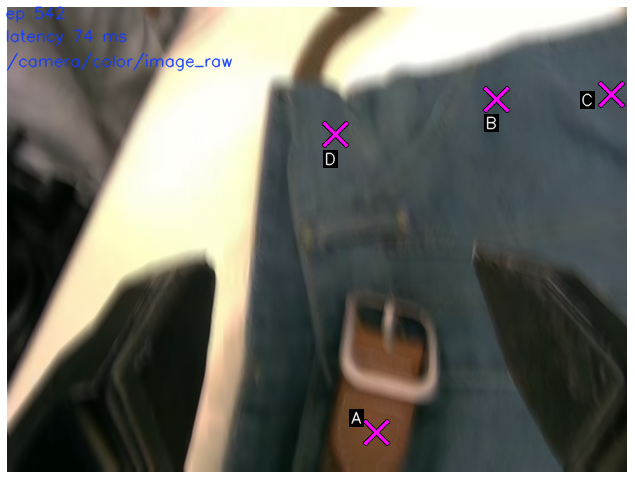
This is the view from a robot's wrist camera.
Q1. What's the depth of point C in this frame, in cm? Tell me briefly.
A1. 20.1 cm or so.

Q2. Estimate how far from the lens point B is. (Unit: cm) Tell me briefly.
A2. It's 20.0 cm away.

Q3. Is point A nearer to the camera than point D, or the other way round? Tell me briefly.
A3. Pretty sure it's point A.

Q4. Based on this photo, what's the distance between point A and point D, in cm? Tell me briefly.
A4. Estimated: 13.5 cm.

